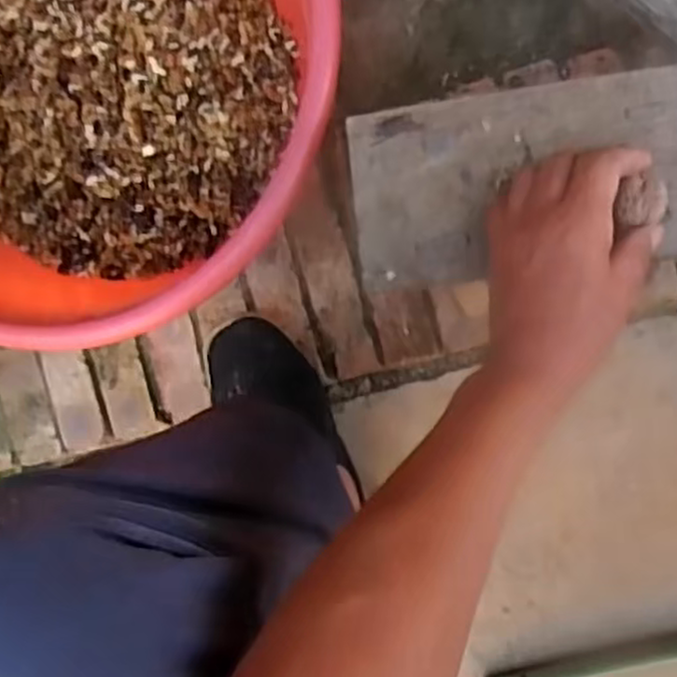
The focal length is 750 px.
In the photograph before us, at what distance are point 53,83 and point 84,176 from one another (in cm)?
9.0

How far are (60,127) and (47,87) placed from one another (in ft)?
0.128

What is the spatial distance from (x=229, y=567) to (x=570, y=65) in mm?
528

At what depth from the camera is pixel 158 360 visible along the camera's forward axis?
0.764 m

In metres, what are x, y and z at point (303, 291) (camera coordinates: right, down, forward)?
(-0.028, -0.043, 0.726)

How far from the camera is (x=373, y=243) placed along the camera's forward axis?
0.505m

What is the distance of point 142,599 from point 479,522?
14.8 centimetres

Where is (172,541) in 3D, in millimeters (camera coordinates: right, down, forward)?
(-71, 91, 341)

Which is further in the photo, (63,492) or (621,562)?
(621,562)

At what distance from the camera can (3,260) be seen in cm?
74.1

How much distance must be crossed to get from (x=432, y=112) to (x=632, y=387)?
1.140 ft

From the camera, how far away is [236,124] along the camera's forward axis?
71.4 cm

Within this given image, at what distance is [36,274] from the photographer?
0.761 m

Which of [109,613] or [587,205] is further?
[587,205]

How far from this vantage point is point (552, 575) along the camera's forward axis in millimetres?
715

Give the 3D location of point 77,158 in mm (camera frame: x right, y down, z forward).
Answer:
(-238, -167, 750)

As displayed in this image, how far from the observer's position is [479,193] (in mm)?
486

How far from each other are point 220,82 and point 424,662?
0.571 meters

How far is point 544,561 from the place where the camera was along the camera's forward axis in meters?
0.716

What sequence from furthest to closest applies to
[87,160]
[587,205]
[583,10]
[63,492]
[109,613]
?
[87,160] > [583,10] > [587,205] > [63,492] > [109,613]

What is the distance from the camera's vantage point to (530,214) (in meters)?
0.419

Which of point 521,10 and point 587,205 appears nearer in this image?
point 587,205

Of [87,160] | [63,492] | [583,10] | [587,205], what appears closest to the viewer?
[63,492]
